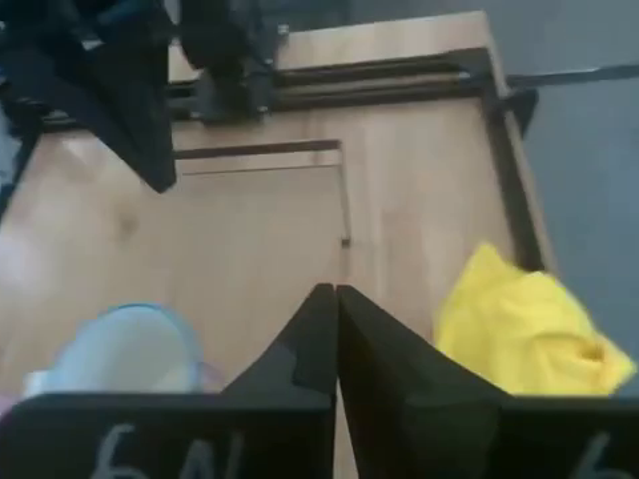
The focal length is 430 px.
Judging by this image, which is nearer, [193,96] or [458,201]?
[458,201]

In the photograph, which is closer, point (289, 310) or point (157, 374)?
point (157, 374)

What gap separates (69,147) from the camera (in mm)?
696

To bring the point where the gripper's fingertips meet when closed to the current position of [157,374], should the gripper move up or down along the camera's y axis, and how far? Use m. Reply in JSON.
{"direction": "down", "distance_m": 0.057}

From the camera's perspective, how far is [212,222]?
1.904 feet

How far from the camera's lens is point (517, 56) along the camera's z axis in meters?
1.838

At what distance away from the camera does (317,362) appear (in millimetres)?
66

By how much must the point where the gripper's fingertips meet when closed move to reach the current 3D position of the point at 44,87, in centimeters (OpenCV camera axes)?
(-13.2, -9.0, 8.2)

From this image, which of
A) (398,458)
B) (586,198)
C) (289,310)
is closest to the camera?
(398,458)

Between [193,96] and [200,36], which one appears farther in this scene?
[193,96]

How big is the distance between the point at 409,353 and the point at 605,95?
1.998 metres

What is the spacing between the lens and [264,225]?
0.568 m

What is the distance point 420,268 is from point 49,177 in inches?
23.28

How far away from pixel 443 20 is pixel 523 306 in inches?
19.92

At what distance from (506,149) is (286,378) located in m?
0.578

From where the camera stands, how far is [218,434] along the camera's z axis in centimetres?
3.3

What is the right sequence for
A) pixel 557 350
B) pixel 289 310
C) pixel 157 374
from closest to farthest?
1. pixel 157 374
2. pixel 557 350
3. pixel 289 310

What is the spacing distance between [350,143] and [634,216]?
1.237 m

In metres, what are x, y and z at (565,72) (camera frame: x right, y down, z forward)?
(0.962, -0.657, 1.750)

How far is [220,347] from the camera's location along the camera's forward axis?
0.488 metres

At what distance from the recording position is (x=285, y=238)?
55.5 cm

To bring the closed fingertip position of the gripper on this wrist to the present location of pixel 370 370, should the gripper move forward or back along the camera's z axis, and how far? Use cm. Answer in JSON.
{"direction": "back", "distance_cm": 3.8}

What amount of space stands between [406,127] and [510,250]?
23.0 cm

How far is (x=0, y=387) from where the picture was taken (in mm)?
491

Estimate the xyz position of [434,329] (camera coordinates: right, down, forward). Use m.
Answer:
(0.123, 0.097, 0.473)

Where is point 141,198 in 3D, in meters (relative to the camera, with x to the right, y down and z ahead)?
(-0.264, -0.060, 0.619)

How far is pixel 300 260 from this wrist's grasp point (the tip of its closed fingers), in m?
0.427
